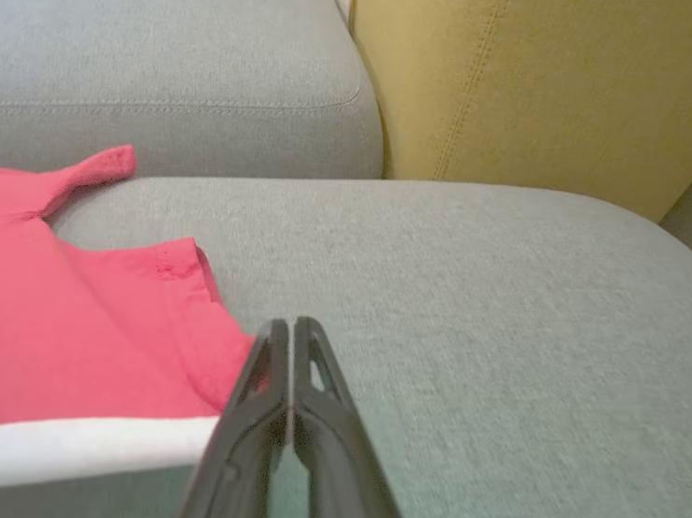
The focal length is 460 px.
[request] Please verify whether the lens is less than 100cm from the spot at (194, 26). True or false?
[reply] true
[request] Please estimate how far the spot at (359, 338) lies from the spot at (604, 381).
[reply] approx. 11.5cm
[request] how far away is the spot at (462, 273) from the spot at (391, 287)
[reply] approx. 4.5cm
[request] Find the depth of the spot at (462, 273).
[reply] approx. 26.5cm
